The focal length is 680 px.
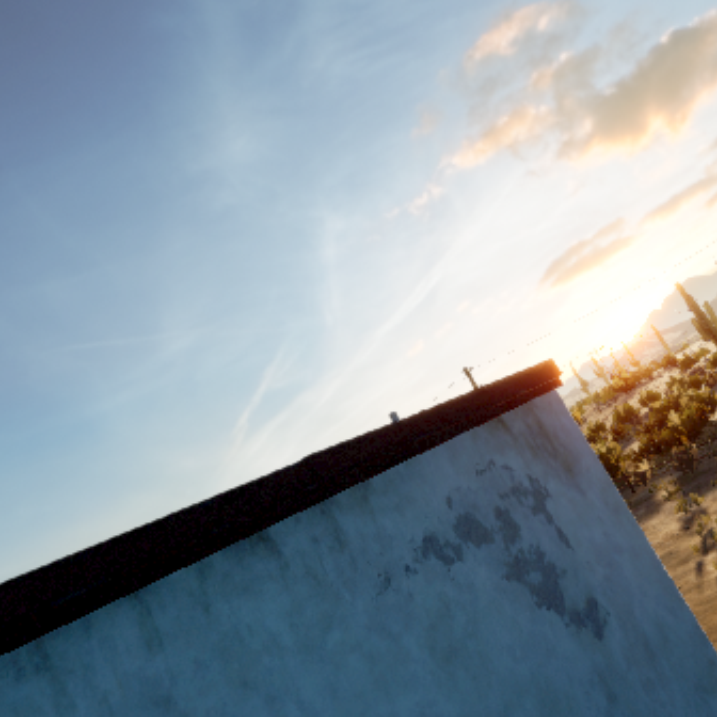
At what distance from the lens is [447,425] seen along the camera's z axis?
200 inches

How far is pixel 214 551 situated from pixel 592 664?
2.94m

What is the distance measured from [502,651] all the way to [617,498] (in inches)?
86.8

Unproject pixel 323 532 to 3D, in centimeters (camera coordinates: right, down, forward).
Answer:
(-21, 102, 412)

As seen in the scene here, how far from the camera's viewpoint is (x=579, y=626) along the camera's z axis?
5040 millimetres

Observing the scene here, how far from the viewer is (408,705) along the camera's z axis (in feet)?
12.9

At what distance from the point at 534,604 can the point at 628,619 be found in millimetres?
1039

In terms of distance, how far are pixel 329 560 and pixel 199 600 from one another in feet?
2.75

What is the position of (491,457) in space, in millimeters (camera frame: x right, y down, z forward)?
(1032, 758, 5357)

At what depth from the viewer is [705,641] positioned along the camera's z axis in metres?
5.86

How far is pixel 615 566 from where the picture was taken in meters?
5.63

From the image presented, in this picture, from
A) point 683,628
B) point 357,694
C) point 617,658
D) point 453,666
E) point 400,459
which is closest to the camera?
point 357,694

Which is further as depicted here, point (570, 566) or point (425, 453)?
point (570, 566)

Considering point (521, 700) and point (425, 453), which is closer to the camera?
point (521, 700)

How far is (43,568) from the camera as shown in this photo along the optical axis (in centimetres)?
306

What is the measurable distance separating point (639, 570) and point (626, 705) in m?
1.16

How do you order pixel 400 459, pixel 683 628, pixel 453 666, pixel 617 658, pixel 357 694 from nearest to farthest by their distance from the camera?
pixel 357 694 < pixel 453 666 < pixel 400 459 < pixel 617 658 < pixel 683 628

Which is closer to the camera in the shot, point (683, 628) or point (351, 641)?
point (351, 641)

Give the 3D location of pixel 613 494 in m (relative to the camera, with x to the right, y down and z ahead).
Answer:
(2.24, 1.18, 6.11)

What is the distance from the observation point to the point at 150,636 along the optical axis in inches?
129

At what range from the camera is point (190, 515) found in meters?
3.58

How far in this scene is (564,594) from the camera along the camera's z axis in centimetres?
511

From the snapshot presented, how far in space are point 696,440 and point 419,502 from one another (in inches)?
1302
